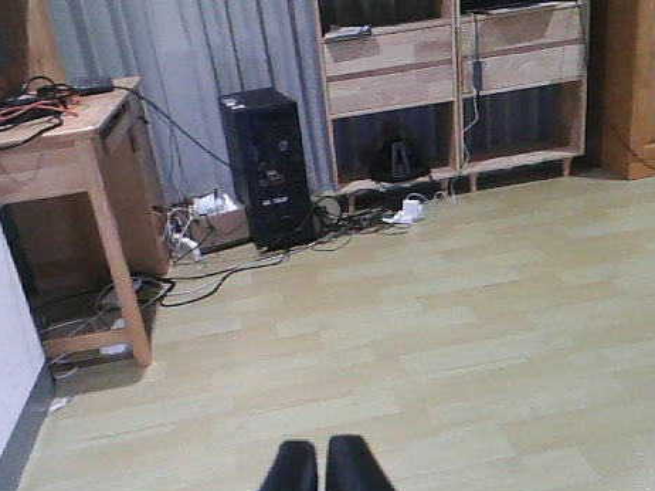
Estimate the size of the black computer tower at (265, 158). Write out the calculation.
True size ≈ 67.8 cm
Endpoints: (255, 89), (280, 248)
Size in the image = sqrt((280 - 255)^2 + (248 - 89)^2) = 161 px
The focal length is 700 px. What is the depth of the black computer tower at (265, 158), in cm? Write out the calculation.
Depth = focal length * true size / size in the image = 700 * 67.8 / 161 = 294.8 cm
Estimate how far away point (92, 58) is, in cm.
320.7
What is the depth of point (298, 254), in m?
2.864
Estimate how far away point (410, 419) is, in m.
1.714
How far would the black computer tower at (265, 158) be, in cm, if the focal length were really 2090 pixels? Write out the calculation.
Depth = focal length * true size / size in the image = 2090 * 67.8 / 161 = 880.1 cm
